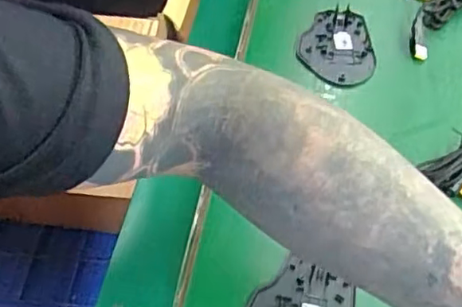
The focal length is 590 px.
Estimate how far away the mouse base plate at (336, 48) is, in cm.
58.7
